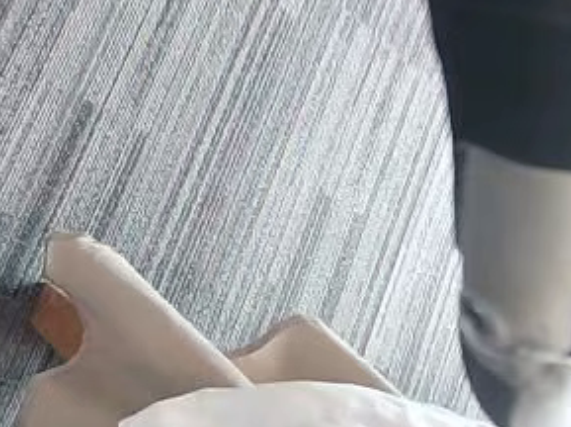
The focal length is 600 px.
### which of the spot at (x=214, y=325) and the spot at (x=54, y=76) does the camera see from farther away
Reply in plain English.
Ranking the spot at (x=214, y=325) and the spot at (x=54, y=76) by depth, the farther comes out as the spot at (x=214, y=325).

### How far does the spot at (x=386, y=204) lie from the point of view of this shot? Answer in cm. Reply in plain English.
The spot at (x=386, y=204) is at a depth of 84.5 centimeters.

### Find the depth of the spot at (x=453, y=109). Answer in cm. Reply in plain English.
The depth of the spot at (x=453, y=109) is 6.4 centimeters.

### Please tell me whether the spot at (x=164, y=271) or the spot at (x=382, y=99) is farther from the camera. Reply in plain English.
Of the spot at (x=164, y=271) and the spot at (x=382, y=99), the one sitting further away is the spot at (x=382, y=99).

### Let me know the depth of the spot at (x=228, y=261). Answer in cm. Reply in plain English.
Measured from the camera, the spot at (x=228, y=261) is 68.1 centimeters away.

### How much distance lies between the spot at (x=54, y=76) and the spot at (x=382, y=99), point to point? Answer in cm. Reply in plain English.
The direct distance between the spot at (x=54, y=76) and the spot at (x=382, y=99) works out to 45.7 centimeters.

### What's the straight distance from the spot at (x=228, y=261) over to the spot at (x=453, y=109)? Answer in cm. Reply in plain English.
Going straight from the spot at (x=228, y=261) to the spot at (x=453, y=109) covers 62.6 centimeters.

